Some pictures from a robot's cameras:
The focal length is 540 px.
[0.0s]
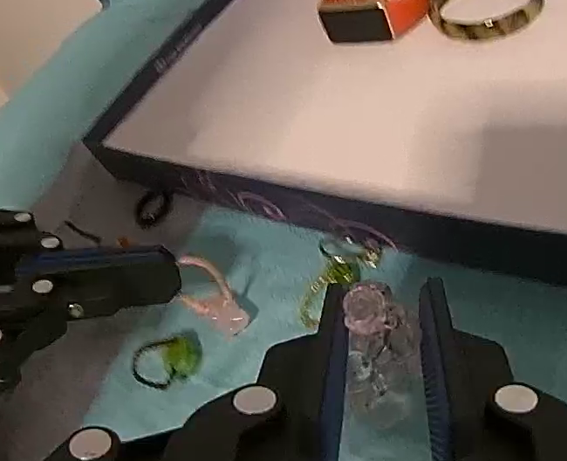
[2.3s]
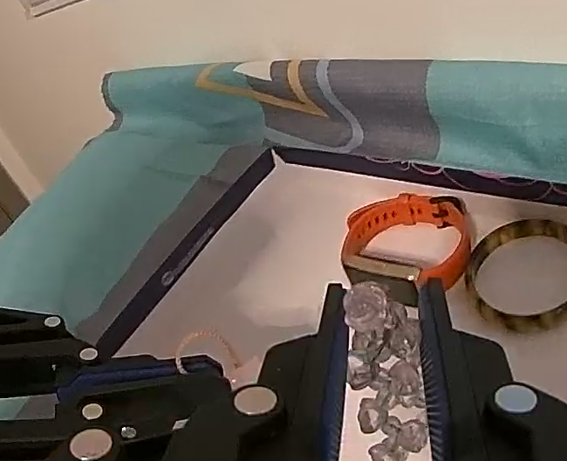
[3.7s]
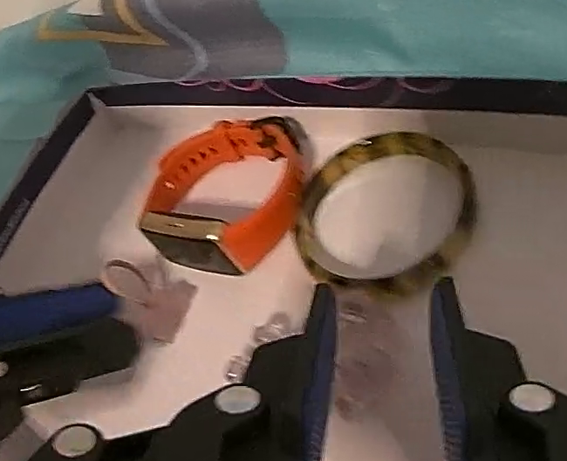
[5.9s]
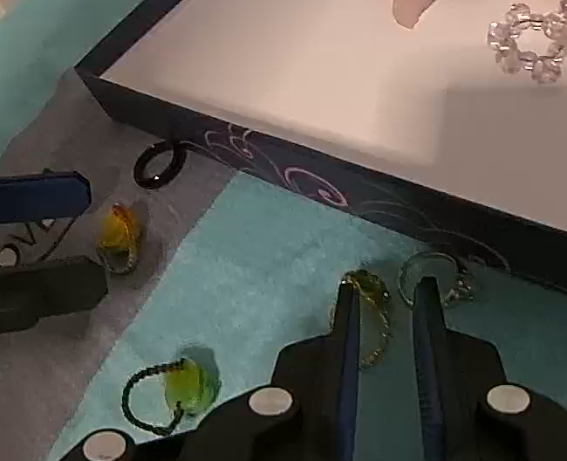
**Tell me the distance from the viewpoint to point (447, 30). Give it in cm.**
19.2 centimetres

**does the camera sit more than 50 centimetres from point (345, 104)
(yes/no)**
no

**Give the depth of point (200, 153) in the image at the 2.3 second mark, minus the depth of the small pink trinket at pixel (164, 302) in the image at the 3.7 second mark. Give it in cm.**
26.2 centimetres

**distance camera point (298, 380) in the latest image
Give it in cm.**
9.2 centimetres

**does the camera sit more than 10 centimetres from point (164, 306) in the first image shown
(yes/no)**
yes

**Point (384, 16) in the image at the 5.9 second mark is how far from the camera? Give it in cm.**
21.1 centimetres

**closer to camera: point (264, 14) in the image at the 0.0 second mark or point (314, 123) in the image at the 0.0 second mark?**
point (314, 123) in the image at the 0.0 second mark

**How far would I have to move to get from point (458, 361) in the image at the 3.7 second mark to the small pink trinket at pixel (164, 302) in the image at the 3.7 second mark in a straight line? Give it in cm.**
13.1 centimetres

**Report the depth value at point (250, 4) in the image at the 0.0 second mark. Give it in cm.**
35.6 centimetres

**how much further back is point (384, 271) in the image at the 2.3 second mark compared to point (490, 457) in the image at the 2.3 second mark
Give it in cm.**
17.4 centimetres

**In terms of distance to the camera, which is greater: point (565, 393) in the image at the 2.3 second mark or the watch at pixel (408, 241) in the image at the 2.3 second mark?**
the watch at pixel (408, 241) in the image at the 2.3 second mark

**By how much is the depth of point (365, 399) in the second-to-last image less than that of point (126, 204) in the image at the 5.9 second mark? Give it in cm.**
6.4 centimetres

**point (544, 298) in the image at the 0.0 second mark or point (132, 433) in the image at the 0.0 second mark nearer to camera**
point (544, 298) in the image at the 0.0 second mark

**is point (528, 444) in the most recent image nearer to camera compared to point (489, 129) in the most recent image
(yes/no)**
yes

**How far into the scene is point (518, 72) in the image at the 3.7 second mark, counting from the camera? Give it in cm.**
20.6 centimetres

